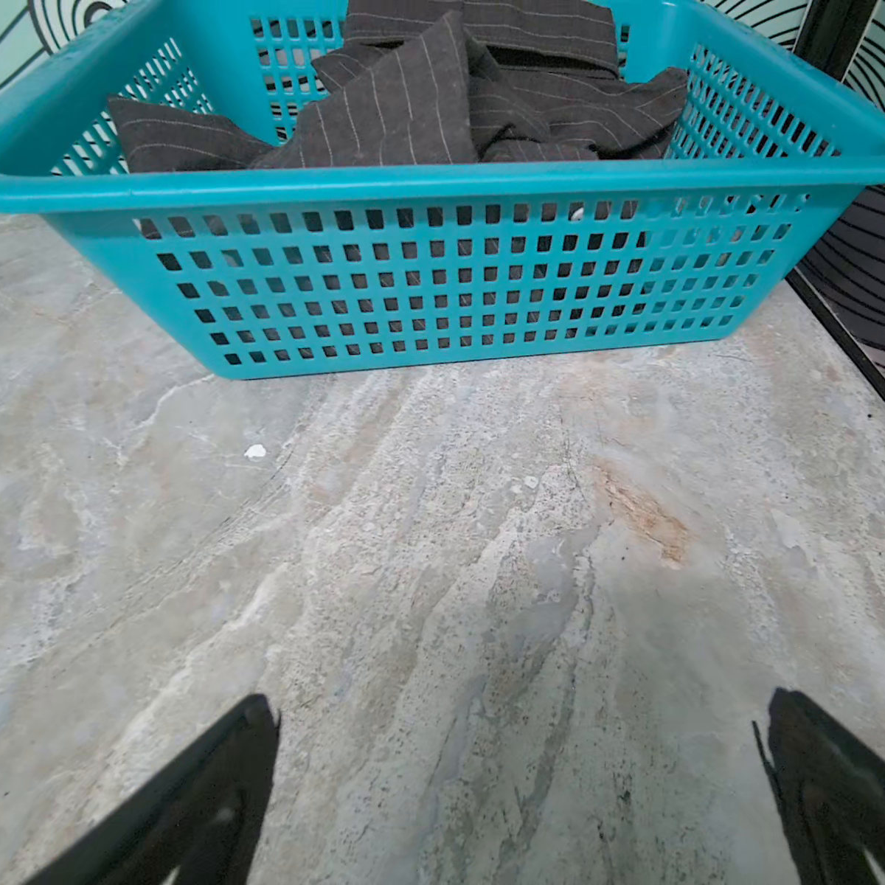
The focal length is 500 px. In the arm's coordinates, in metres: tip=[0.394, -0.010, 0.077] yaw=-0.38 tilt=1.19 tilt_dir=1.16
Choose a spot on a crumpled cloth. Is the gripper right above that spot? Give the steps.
Crumpled cloth: at (405, 99)
Going straight down, the gripper lands at: (494, 788)
Error right in the image ≈ -0.049 m
Error up in the image ≈ 0.226 m
Image right, in the arm's axes = (cos(yaw), sin(yaw)) = (cos(-0.38), sin(-0.38)) = (0.929, -0.371)
Image up, in the arm's axes = (-sin(yaw), cos(yaw)) = (0.371, 0.929)
Move = error right × image right + error up × image up = -0.049 × (0.929, -0.371) + 0.226 × (0.371, 0.929) = (0.038, 0.228) m
New position = tip + move = (0.394, -0.010) + (0.038, 0.228) = (0.432, 0.218) m
Distance to move = √(0.038² + 0.228²) = 0.231 m
Lined up (within 0.02 m)? 0.231 ≥ 0.02, so no
